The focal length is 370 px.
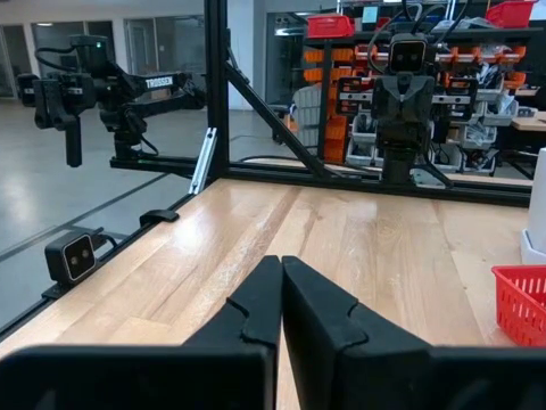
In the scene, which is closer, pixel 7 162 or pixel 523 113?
pixel 523 113

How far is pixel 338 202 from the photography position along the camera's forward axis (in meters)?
0.679

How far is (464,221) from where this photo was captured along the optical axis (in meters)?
0.609

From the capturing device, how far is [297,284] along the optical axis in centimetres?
8.4

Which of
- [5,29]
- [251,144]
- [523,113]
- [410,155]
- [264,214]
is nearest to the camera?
[264,214]

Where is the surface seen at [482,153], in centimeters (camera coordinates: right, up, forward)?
(117.8, 29.2, 217.2)

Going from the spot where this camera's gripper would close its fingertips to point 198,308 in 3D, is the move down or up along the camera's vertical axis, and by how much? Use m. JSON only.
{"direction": "down", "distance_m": 0.088}

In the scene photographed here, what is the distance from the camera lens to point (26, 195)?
8.989ft

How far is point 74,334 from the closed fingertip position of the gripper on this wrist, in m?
0.308

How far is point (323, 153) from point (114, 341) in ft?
8.418

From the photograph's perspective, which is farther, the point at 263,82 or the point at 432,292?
the point at 263,82

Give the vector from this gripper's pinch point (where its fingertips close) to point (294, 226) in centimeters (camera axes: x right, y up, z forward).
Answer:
(3.0, -1.4, 46.7)

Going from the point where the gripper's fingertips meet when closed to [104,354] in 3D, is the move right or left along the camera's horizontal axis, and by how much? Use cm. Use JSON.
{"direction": "left", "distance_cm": 1.7}

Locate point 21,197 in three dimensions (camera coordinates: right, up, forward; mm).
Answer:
(-1964, 58, 2687)

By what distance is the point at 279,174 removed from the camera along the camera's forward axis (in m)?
0.773

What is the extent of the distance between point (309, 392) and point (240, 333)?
0.026 metres

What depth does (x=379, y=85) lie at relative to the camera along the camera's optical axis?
524 millimetres

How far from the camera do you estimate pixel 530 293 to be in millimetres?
359

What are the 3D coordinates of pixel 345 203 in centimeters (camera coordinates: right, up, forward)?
(12.8, 0.3, 67.3)

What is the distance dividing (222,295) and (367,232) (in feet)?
0.847

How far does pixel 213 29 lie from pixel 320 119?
2.108 metres

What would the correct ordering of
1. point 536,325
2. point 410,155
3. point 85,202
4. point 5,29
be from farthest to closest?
point 5,29, point 85,202, point 410,155, point 536,325

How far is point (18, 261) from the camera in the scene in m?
1.912

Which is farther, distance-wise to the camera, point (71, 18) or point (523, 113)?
point (71, 18)

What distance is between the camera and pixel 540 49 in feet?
8.697

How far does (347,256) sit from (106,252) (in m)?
0.337

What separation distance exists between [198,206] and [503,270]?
447mm
